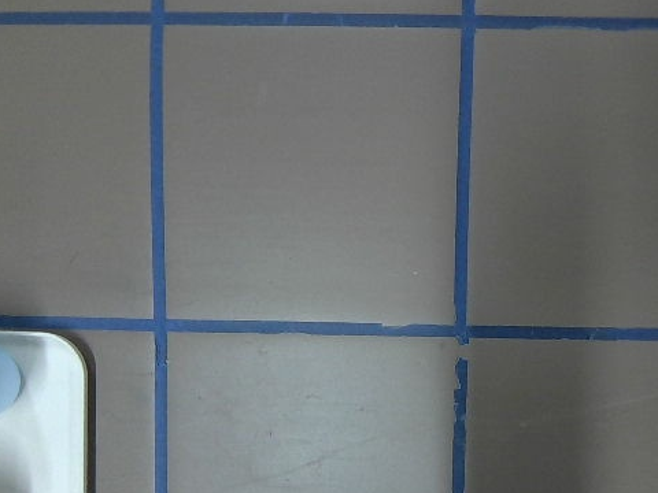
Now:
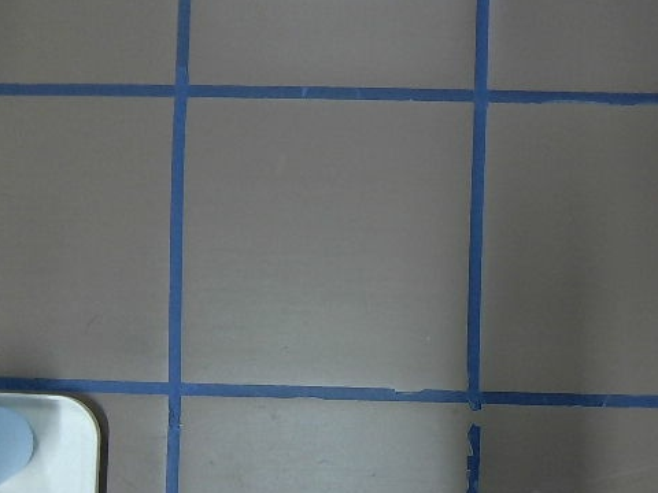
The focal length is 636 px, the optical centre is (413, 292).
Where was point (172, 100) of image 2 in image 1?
[148, 28]
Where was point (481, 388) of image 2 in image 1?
[469, 322]
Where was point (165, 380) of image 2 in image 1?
[150, 316]
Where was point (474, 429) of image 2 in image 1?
[462, 363]
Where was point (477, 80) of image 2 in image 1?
[465, 5]
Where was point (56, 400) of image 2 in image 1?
[42, 337]
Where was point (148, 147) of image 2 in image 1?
[126, 77]
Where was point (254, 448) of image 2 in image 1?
[242, 383]
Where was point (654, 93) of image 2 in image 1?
[648, 18]
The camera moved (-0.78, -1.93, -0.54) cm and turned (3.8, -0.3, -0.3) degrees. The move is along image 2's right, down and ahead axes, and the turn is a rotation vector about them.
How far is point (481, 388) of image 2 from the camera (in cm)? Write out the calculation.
Match in image 1: (469, 322)
Lens distortion: small
Without the rotation = (469, 322) rotated by (-3.8, 0.3, 0.3) degrees = (472, 365)
Parallax in y = 365 - 388 = -23 px
Pixels from centre = 365 - 292 = 73 px
Depth = (focal length * move down - pixels from centre * move ahead) / parallax = (636 * (-1.93) - 73 * (-0.54)) / (-23) = (-1227.48 - (-39.42)) / (-23) = -1188.06 / (-23) = 51.7 cm
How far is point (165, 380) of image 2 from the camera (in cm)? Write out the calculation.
Match in image 1: (150, 316)
Lens distortion: small
Without the rotation = (150, 316) rotated by (-3.8, 0.3, 0.3) degrees = (152, 357)
Parallax in y = 357 - 380 = -23 px
Pixels from centre = 357 - 292 = 65 px
Depth = (focal length * move down - pixels from centre * move ahead) / parallax = (636 * (-1.93) - 65 * (-0.54)) / (-23) = (-1227.48 - (-35.1)) / (-23) = -1192.38 / (-23) = 51.8 cm
